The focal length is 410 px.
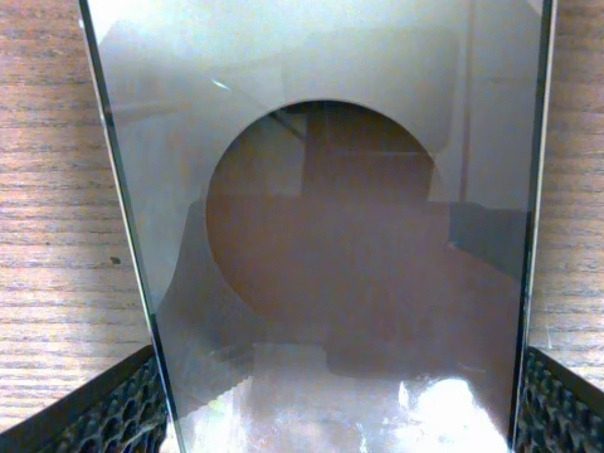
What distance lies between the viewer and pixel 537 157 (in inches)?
3.01

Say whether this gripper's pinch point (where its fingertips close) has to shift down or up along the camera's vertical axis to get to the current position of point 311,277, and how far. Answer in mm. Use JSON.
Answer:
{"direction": "up", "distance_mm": 23}

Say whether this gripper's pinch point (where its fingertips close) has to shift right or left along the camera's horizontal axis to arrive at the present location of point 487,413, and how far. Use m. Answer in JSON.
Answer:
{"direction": "right", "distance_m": 0.036}

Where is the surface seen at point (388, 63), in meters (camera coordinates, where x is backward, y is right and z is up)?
(-0.072, 0.016, 0.029)

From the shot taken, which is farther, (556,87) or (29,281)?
(29,281)

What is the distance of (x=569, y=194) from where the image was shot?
0.257 feet

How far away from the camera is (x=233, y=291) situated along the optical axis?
0.091 meters

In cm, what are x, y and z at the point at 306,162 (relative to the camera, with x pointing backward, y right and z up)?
(-8.0, 0.1, 1.2)

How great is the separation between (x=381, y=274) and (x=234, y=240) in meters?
0.032

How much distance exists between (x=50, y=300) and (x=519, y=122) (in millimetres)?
108

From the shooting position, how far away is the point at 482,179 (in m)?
0.078

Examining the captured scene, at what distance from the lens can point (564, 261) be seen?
83 millimetres

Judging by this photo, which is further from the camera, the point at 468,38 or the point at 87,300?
the point at 87,300

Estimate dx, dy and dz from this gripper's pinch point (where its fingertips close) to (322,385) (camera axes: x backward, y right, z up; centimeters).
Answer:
(0.0, -0.4, -0.3)

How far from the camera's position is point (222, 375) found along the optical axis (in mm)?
98

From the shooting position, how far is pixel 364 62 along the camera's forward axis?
0.073 meters

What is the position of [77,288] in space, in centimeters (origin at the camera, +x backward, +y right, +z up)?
(-9.7, -5.0, -1.4)

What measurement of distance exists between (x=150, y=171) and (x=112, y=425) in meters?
0.049

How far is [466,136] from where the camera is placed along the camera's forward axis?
0.247ft

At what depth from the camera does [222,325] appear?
0.094 metres

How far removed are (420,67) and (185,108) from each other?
0.146ft

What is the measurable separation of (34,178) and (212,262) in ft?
0.132

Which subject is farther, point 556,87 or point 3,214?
point 3,214

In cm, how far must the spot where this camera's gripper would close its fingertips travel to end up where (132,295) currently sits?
5.0

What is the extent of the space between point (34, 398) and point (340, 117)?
0.332 ft
